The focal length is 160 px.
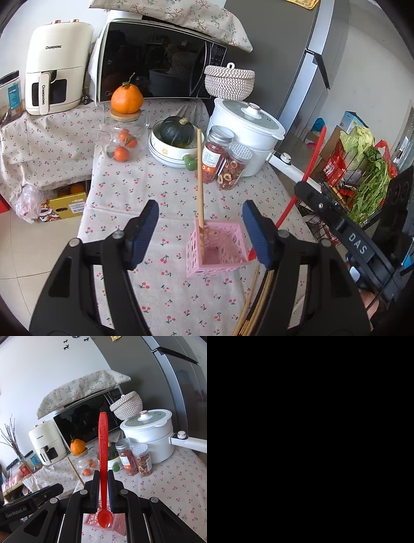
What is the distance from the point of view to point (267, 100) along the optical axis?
0.625 m

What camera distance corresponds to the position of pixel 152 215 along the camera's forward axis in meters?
0.098

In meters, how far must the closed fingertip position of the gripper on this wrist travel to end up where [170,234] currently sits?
0.199

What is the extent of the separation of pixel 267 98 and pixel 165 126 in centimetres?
48.3

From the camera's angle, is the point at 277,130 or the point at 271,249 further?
the point at 277,130

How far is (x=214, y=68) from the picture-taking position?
41.3 centimetres

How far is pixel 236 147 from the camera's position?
1.258ft

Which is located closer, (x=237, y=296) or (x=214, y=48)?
(x=237, y=296)

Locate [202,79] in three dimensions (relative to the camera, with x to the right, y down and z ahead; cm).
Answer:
(1.2, -31.8, 54.8)

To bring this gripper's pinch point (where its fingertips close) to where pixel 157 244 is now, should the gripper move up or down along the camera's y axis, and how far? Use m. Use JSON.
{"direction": "down", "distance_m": 0.120}

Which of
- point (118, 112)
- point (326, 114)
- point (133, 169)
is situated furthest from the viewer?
point (326, 114)

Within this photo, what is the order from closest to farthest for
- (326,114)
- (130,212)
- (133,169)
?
(130,212), (133,169), (326,114)

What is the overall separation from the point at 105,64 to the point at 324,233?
0.916 m

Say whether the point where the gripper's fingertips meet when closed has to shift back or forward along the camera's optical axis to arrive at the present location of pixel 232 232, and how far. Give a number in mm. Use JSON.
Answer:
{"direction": "forward", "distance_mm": 114}

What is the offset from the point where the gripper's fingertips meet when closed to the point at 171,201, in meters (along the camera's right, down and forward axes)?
(-0.065, 0.053, 0.221)

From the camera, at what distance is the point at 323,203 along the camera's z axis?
11.5cm

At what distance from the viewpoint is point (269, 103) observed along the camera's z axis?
622mm

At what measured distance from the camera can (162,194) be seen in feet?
1.180

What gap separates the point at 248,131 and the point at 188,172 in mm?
196

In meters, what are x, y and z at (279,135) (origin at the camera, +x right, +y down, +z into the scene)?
(0.212, -0.074, 0.383)

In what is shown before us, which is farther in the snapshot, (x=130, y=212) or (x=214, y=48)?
(x=214, y=48)

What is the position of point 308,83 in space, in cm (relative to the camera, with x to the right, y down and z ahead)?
(43.0, -31.4, 46.1)

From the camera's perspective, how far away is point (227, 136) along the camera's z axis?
355 millimetres

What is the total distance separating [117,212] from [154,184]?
0.387 feet

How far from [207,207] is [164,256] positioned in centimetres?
15.7

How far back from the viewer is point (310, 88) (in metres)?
0.480

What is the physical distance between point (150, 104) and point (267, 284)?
25.18 inches
